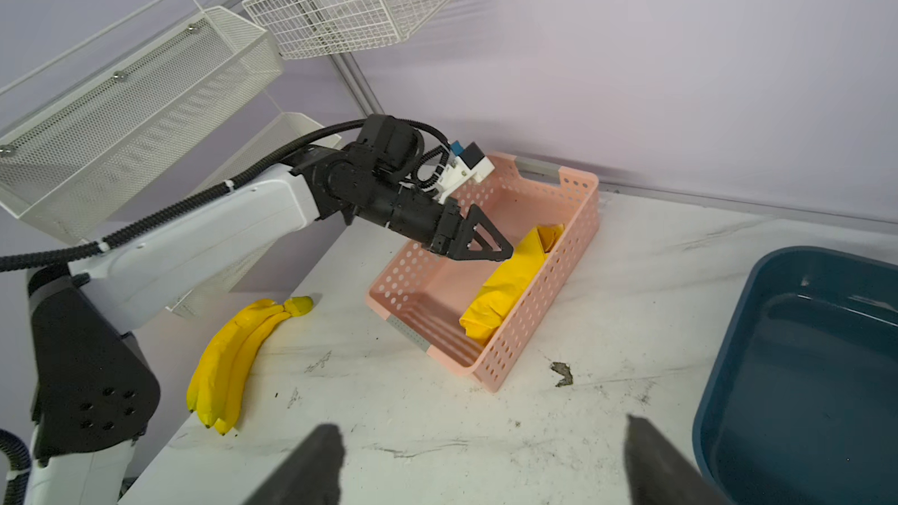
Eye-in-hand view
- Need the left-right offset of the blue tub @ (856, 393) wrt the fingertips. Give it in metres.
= 0.339 right
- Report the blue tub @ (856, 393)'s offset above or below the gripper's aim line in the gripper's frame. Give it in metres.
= 0.189 down
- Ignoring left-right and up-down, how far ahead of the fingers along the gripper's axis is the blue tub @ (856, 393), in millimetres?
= 170
